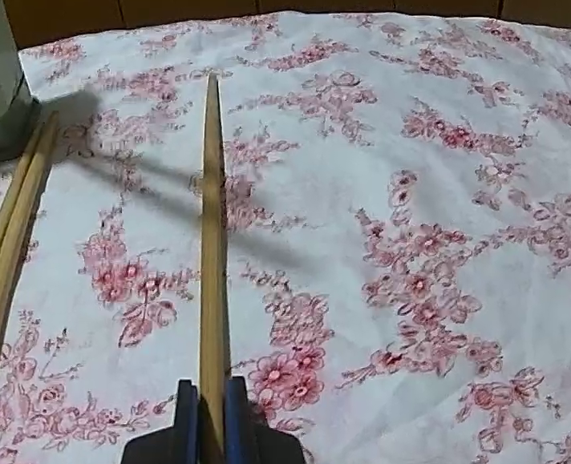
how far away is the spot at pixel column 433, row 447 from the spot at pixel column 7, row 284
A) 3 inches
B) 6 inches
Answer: B
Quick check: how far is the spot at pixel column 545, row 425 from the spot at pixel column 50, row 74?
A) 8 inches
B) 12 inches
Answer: B
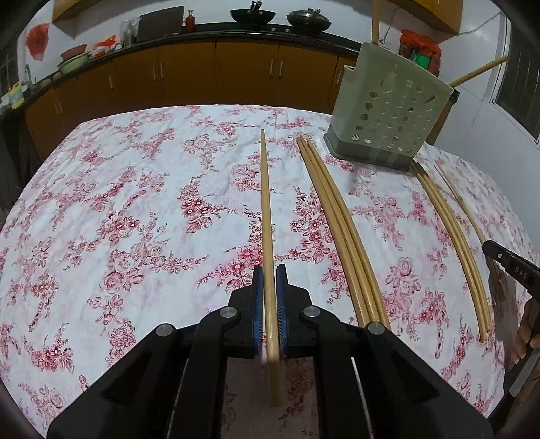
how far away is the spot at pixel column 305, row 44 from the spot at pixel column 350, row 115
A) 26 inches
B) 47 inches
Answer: B
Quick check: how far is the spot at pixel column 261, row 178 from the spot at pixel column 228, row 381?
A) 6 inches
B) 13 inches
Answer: A
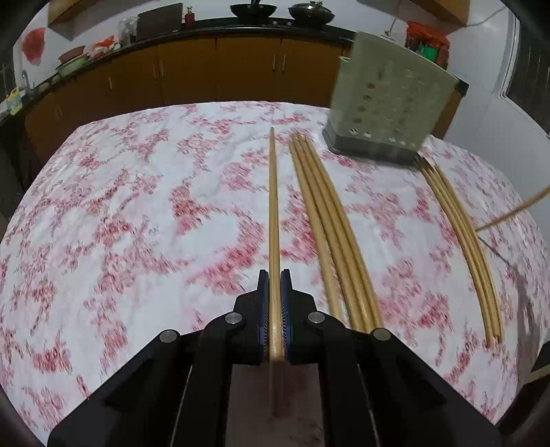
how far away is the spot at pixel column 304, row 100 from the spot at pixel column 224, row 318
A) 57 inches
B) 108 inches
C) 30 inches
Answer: A
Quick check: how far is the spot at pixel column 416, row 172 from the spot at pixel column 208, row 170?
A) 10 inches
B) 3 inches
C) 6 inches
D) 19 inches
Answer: A
